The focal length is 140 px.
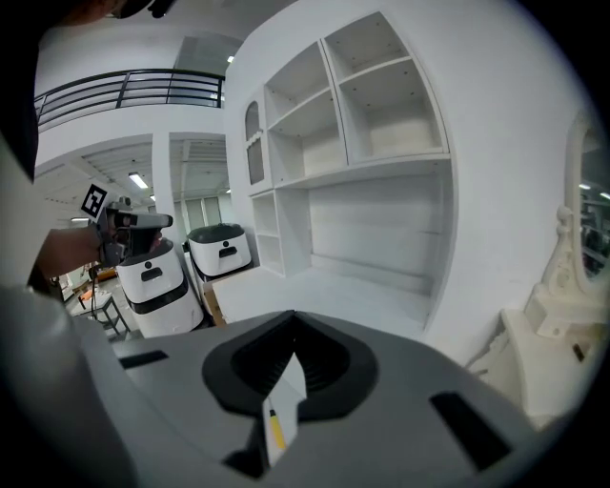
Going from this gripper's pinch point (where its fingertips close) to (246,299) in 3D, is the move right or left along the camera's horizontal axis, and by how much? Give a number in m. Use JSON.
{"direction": "left", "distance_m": 0.256}

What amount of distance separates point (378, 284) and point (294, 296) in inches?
16.13

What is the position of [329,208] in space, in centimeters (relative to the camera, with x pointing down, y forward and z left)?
(-19.9, 78.6, -15.9)

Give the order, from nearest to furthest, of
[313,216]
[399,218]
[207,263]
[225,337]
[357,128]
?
[225,337] → [357,128] → [399,218] → [313,216] → [207,263]

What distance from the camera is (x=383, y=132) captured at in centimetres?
46.7

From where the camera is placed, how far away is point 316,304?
0.57m

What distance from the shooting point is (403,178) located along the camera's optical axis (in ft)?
1.59

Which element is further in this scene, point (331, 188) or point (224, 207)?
point (224, 207)

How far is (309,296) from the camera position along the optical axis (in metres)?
0.63

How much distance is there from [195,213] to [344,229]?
6756 mm

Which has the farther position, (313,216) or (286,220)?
(313,216)

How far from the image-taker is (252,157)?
759mm

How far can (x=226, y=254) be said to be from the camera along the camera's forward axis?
1.19 metres

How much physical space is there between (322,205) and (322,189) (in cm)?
9.3

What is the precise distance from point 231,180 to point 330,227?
5.018 ft

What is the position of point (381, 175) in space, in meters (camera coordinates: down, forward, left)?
(-0.269, 0.496, -0.320)

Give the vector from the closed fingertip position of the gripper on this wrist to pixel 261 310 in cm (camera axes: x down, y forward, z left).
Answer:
(22.9, 46.1, 15.9)

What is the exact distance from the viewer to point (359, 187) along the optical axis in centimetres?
63.1

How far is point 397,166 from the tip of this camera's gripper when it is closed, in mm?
465

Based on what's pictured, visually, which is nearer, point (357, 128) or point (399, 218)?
point (357, 128)

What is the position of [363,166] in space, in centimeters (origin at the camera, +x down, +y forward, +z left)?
(-22.6, 37.2, -18.3)

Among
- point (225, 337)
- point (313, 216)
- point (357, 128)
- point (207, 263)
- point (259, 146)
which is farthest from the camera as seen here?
point (207, 263)

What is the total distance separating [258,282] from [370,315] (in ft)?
1.97

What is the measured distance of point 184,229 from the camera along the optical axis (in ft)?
16.49

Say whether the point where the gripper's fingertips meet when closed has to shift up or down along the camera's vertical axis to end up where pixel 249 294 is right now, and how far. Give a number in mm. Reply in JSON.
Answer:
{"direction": "down", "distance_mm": 205}

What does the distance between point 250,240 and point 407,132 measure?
1570mm

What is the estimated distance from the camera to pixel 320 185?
0.73 metres
